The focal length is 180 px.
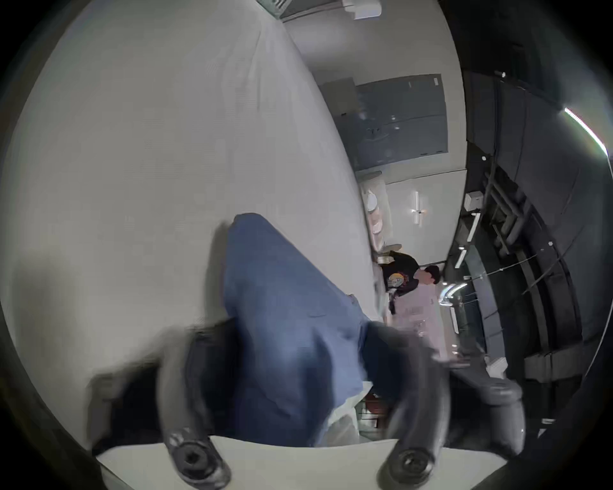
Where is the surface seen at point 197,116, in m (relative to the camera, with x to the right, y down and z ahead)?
(-0.072, -0.085, 0.086)

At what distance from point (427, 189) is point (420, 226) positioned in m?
1.12

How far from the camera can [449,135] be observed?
208.5 cm

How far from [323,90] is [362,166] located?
5.899 feet

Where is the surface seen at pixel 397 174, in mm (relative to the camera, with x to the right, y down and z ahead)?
(1682, -1308, 2954)

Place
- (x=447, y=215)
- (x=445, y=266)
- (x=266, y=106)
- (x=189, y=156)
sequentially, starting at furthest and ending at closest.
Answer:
1. (x=445, y=266)
2. (x=447, y=215)
3. (x=266, y=106)
4. (x=189, y=156)

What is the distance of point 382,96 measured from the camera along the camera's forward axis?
74.84 inches

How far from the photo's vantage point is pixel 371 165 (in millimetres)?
2903

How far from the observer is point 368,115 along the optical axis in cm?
219.0

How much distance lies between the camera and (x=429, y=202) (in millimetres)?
3299

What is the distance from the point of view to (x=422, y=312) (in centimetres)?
522.1

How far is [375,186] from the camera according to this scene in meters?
2.98

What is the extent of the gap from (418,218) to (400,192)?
3.091ft

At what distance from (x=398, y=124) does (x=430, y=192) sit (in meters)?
1.64

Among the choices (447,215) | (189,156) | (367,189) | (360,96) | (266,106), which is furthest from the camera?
(447,215)

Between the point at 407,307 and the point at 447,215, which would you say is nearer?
the point at 447,215

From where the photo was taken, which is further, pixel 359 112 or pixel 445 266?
pixel 445 266

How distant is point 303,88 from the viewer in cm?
42.3

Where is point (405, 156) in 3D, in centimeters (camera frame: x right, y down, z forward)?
(172.0, -155.3, 263.3)

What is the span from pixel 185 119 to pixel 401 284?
2.15 m

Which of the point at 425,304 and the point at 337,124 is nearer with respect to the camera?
the point at 337,124

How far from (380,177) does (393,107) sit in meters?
1.25

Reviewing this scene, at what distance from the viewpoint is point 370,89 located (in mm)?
1856
